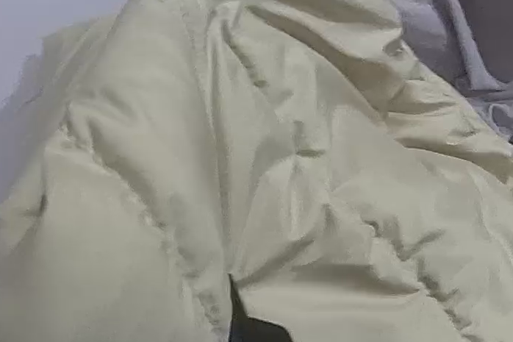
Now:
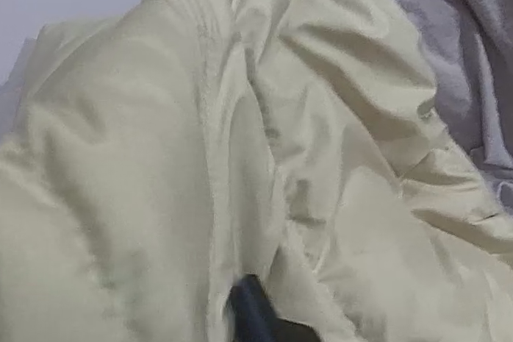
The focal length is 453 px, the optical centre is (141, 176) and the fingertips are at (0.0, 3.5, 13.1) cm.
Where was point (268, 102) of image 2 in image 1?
[252, 60]
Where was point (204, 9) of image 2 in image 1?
out of view
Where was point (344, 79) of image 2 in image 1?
[313, 34]
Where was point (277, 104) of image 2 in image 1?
[260, 60]
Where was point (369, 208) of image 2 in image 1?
[357, 139]
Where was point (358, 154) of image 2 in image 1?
[337, 95]
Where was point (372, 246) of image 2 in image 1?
[368, 167]
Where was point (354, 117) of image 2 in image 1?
[331, 65]
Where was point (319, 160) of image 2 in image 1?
[306, 103]
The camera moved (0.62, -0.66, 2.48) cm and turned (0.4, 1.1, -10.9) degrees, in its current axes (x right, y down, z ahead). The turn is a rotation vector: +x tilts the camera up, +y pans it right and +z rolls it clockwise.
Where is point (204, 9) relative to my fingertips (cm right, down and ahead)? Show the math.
In image 1: out of view, so can't triangulate
Depth by eye ≈ 15.0 cm
Right of the camera ≈ 2.2 cm
Down from the camera ≈ -5.8 cm
From the fingertips = (right, down, depth) - fingertips = (2.2, -5.8, 15.0) - (0.0, 3.5, 13.1) = (2.2, -9.3, 1.9) cm
Between the fingers? no
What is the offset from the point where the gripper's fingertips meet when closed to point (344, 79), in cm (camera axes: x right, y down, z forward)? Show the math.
In image 1: (313, 34)
Lens distortion: too large to triangulate
Depth by eye ≈ 18.9 cm
Right of the camera ≈ 9.3 cm
Down from the camera ≈ -4.4 cm
From the fingertips = (right, down, depth) - fingertips = (9.3, -4.4, 18.9) - (0.0, 3.5, 13.1) = (9.3, -7.9, 5.8) cm
Between the fingers? no
